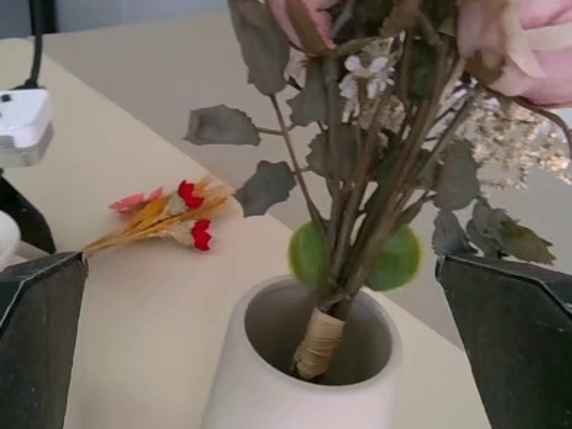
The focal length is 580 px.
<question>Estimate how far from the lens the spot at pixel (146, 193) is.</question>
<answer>Roughly 48.4 centimetres</answer>
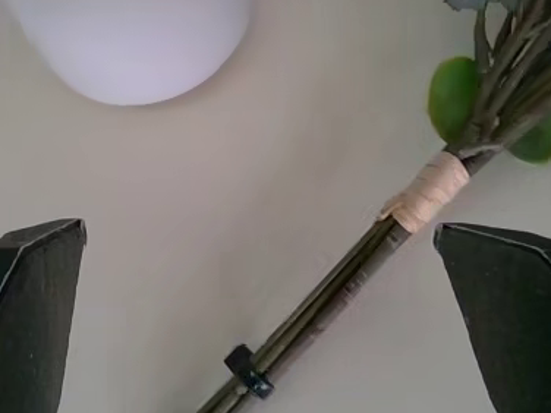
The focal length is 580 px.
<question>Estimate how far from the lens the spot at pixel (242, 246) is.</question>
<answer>Roughly 18.7 centimetres</answer>
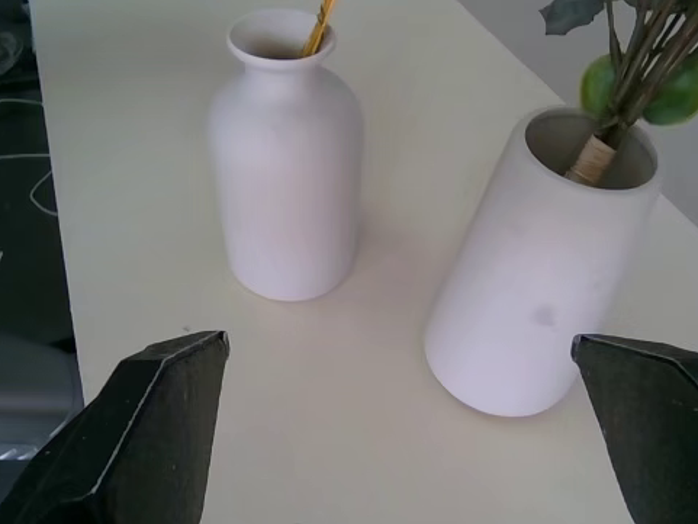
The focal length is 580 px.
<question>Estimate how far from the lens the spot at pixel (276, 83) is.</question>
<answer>Roughly 24.4 centimetres</answer>
